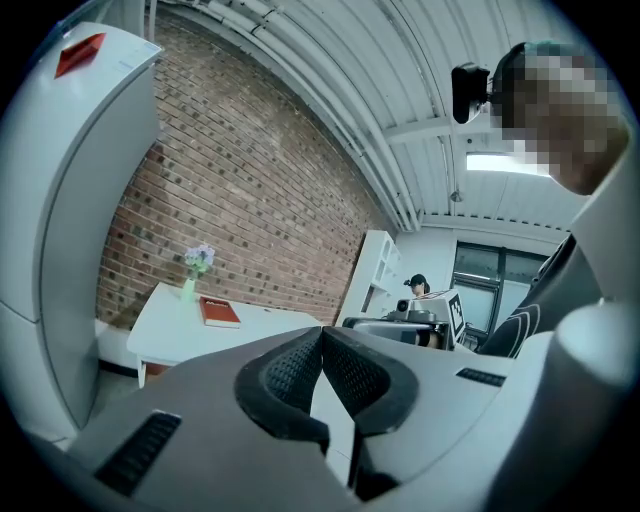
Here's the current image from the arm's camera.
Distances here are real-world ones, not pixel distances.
<question>What's the as-the-crow-flies distance from point column 435, row 226 to point column 316, row 288?</question>
<answer>roughly 2.73 metres</answer>
<question>In terms of distance from the camera, does point column 420, row 243 exceed point column 258, row 309? Return a boolean.</question>
<answer>true</answer>
<question>What's the depth of point column 435, row 226 in this frame?</question>
<answer>roughly 2.61 metres</answer>
<question>Could you estimate how far point column 316, row 288 is from the camera?</question>
<answer>roughly 1.63 metres</answer>
<question>point column 266, row 291 vs point column 238, row 278, which is further away</question>
<answer>point column 266, row 291</answer>
<question>depth from camera for point column 326, row 197</question>
<answer>roughly 1.54 metres</answer>
<question>What's the distance between point column 266, row 291 and point column 420, row 243?</question>
<answer>roughly 2.97 metres</answer>
